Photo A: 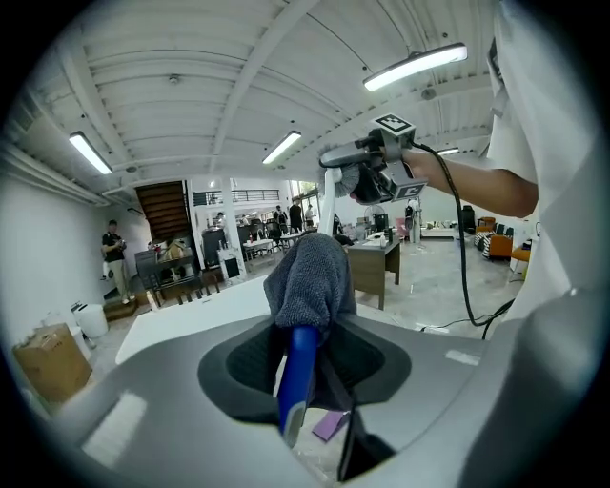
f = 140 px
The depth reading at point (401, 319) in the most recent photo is 1.33 m.
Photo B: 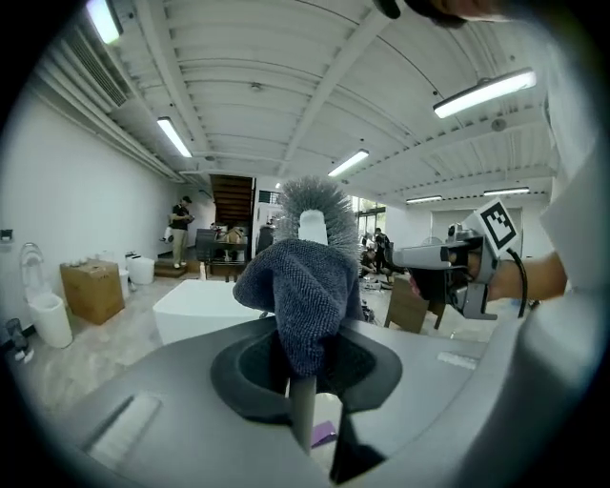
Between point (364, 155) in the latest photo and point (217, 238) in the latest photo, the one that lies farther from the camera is point (217, 238) in the latest photo.
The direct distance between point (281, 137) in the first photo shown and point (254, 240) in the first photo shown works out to 2.63 m.
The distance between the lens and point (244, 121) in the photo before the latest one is 1.79 m.
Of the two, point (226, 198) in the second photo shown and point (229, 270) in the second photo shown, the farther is point (226, 198) in the second photo shown.
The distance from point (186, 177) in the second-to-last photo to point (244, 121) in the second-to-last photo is 1.97 m.
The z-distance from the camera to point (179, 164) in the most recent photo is 2.44 m.
